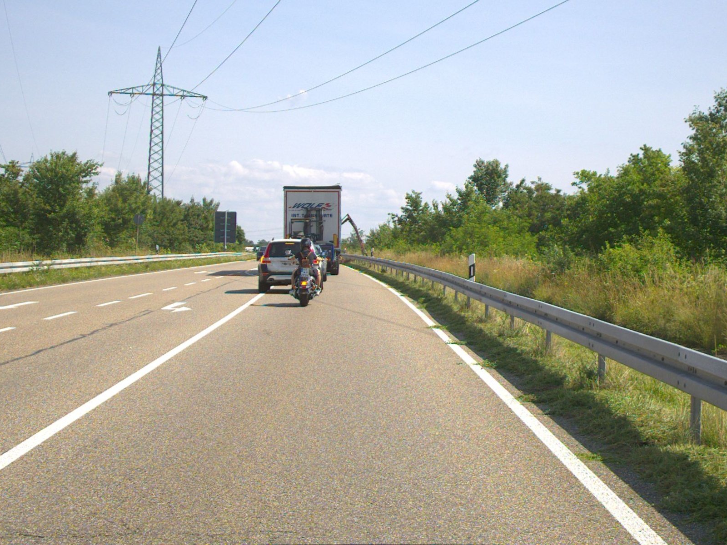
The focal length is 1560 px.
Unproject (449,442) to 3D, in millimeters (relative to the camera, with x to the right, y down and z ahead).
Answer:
(629, 1239, 11441)

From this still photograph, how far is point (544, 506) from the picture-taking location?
28.9 feet

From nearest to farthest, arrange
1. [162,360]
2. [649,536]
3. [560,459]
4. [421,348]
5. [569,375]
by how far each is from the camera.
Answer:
[649,536] → [560,459] → [569,375] → [162,360] → [421,348]

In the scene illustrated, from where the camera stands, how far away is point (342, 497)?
29.6 ft

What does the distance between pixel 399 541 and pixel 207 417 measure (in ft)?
17.4

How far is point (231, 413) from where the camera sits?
13.2 meters

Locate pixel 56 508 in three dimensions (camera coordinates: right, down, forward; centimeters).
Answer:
(-169, 129, 856)

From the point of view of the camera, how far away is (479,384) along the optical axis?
15.7m

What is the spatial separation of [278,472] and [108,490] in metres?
1.18

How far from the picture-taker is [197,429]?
12.1 meters

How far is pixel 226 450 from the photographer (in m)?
11.0

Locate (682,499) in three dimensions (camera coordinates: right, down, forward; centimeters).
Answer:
(180, 127, 879)

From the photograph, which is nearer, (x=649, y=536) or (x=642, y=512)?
(x=649, y=536)

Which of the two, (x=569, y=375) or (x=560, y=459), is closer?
(x=560, y=459)

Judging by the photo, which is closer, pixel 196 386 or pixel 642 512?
pixel 642 512

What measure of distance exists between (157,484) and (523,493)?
2.19m

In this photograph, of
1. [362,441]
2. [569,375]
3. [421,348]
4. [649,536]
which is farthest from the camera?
[421,348]

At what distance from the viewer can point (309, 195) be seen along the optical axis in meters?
69.6

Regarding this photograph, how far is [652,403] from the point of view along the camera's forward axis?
13191mm

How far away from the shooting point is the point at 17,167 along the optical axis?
7778 cm

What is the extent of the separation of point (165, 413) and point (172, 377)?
3.42 metres

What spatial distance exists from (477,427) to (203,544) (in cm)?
495

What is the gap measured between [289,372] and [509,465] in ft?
23.2
